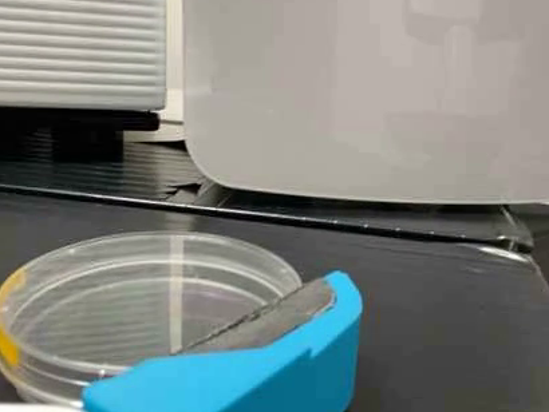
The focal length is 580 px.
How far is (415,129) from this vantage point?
29.0 cm

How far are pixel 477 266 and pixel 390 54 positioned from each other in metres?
0.11

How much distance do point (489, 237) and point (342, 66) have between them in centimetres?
10.4

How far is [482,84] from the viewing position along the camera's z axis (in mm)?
284

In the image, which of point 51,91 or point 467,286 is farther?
point 51,91

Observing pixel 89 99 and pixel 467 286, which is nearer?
pixel 467 286

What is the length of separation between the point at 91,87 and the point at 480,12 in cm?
21.4

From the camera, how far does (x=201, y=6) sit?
27.1cm

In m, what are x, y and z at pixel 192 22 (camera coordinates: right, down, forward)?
(-0.038, -0.086, 0.275)

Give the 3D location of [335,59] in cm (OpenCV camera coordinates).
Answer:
(2.9, -6.9, 27.8)

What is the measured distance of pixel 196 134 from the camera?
0.29 meters

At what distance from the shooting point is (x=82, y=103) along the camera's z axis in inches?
13.56

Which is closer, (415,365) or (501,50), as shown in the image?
(415,365)

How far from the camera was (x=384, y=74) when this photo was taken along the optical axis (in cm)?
28.1

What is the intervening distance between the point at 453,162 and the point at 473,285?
10.5 cm

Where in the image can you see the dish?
(146, 304)

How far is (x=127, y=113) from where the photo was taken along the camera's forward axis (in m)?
0.38

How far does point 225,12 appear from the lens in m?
0.27
